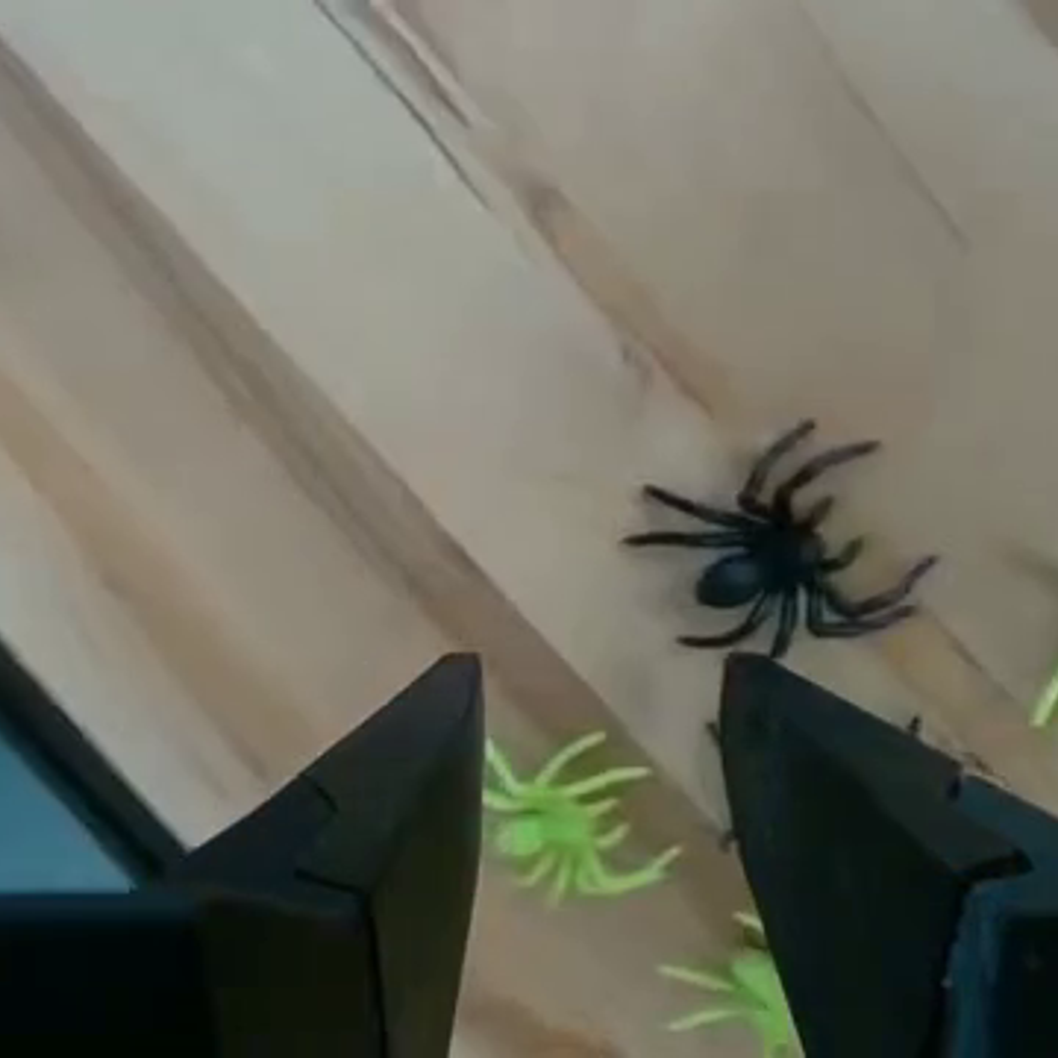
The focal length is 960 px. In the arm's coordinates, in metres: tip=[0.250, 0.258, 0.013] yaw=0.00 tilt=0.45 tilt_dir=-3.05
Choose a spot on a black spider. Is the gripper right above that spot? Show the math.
Black spider: pixel (777, 559)
Where the gripper would land: (669, 616)
Offset right in the picture: about 0.013 m
Offset up in the picture: about 0.011 m
Picture right, in the arm's axes = (cos(yaw), sin(yaw)) = (cos(0.00), sin(0.00)) = (1.000, 0.000)
Picture up, in the arm's axes = (-sin(yaw), cos(yaw)) = (0.000, 1.000)
Move = offset right * picture right + offset up * picture up = 0.013 * (1.000, 0.000) + 0.011 * (0.000, 1.000) = (0.013, 0.011) m
Target = tip + move = (0.250, 0.258) + (0.013, 0.011) = (0.263, 0.269) m
Length of the move = sqrt(0.013^2 + 0.011^2) = 0.017 m
Lined up (within 0.02 m)? 0.017 < 0.02, so yes
